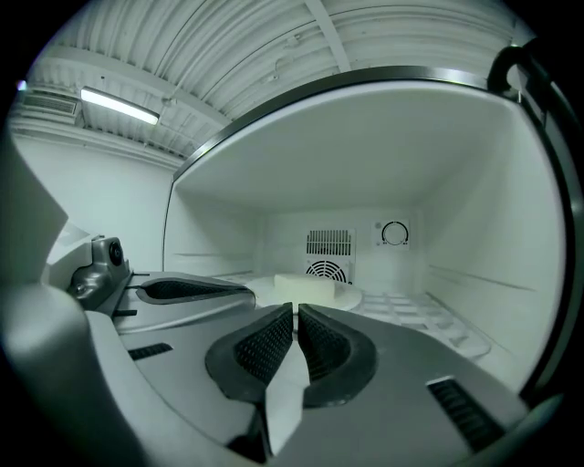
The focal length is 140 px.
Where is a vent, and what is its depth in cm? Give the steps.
Location: (323, 268)
Endpoints: (310, 265), (346, 273)
Apparent span = sqrt((346 - 310)**2 + (273 - 265)**2) = 37 px
Real span ~ 7.6 cm
Depth = focal length * real span / apparent span = 140 * 7.6 / 37 = 28.8 cm
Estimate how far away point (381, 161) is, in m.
0.114
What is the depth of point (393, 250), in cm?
22.2
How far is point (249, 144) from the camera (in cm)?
11.3
